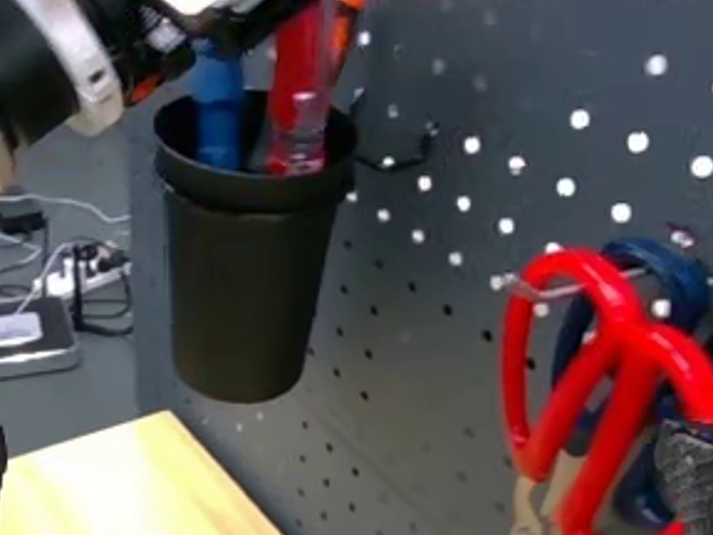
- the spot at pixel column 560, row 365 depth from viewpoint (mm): 305
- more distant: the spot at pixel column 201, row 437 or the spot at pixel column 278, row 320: spot at pixel column 201, row 437
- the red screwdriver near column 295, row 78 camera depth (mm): 338
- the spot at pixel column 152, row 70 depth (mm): 296
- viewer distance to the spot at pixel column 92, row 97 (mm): 279
